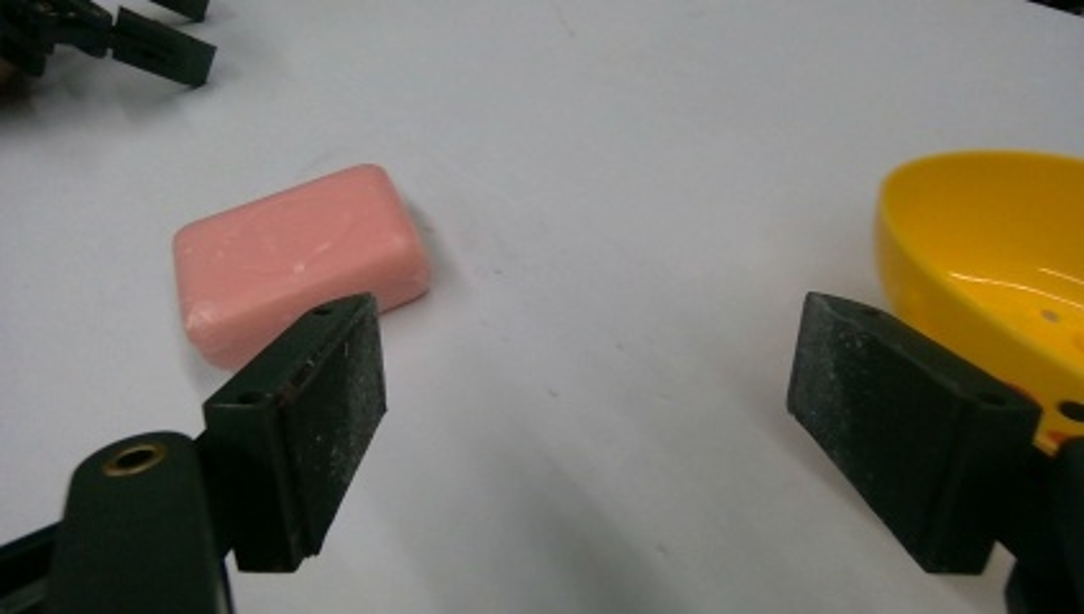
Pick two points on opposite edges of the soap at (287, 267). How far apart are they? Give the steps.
True size ≈ 7.6 cm
Edge pixels: (179, 308), (414, 220)
Size in the image = √((414 − 179)² + (308 − 220)²) = 251 px
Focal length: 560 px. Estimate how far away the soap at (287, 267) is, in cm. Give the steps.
Depth = focal length × true size / size in the image = 560 × 7.6 / 251 = 17.0 cm
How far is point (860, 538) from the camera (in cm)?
14.5
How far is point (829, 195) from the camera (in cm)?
21.9
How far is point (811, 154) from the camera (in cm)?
23.3
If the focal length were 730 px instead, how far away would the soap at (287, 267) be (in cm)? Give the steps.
Depth = focal length × true size / size in the image = 730 × 7.6 / 251 = 22.1 cm
